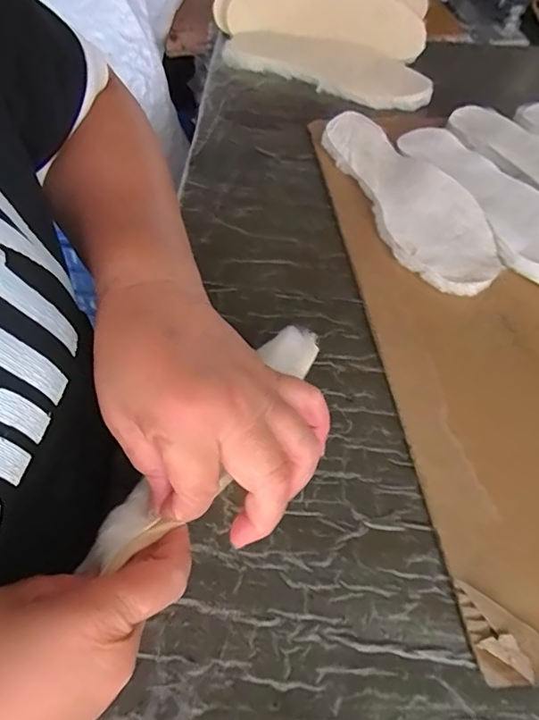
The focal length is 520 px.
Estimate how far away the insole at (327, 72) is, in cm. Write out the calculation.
Edges: (232, 36), (432, 97)
True size ≈ 28.6 cm
Size in pixels = sqrt((432 - 232)^2 + (97 - 36)^2) = 209 px
Depth = focal length * true size / size in pixels = 520 * 28.6 / 209 = 71.2 cm
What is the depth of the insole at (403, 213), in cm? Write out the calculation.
Edges: (346, 111), (476, 295)
True size ≈ 23.2 cm
Size in pixels = sqrt((476 - 346)^2 + (295 - 111)^2) = 225 px
Depth = focal length * true size / size in pixels = 520 * 23.2 / 225 = 53.6 cm
